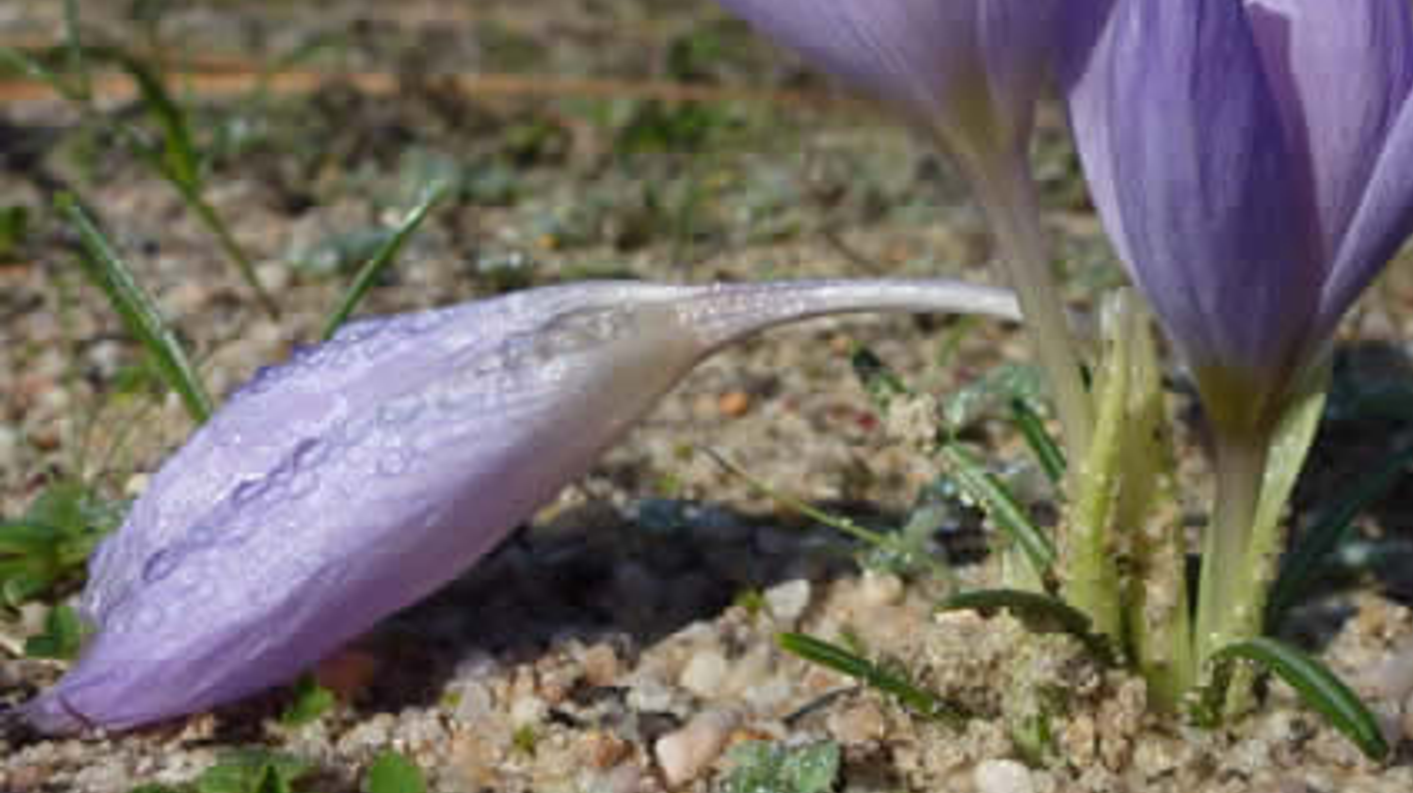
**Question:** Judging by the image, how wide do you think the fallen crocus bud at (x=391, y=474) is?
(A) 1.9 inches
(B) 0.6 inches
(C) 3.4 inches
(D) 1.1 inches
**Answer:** B

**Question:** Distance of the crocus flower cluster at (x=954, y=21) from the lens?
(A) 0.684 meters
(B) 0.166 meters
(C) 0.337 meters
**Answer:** B

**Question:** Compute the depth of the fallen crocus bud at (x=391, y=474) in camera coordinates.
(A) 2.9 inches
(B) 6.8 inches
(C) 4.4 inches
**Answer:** B

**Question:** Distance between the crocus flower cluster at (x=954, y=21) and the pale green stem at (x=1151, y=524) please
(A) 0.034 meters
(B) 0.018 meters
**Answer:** A

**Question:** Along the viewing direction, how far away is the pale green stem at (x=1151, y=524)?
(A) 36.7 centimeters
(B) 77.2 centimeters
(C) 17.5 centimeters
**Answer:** C

